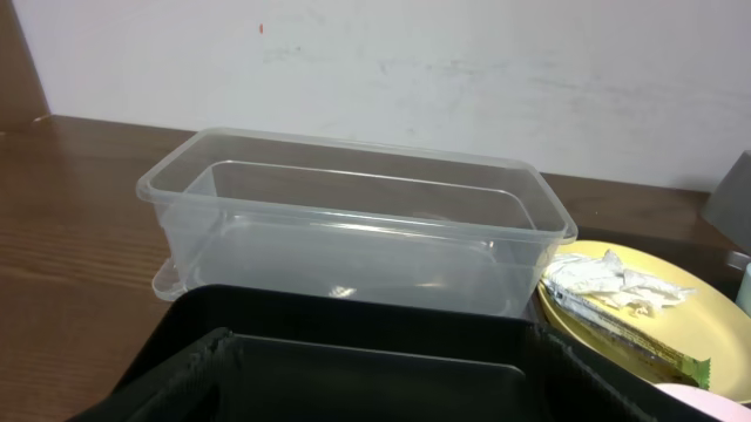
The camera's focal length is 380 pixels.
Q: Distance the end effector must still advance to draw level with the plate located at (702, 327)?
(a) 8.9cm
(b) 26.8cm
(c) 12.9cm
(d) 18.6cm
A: (d)
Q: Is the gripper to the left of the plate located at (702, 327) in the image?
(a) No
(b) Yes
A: (b)
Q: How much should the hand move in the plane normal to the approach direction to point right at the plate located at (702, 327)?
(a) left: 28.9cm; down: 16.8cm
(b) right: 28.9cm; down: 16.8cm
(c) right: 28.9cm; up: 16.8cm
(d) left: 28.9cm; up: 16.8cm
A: (b)
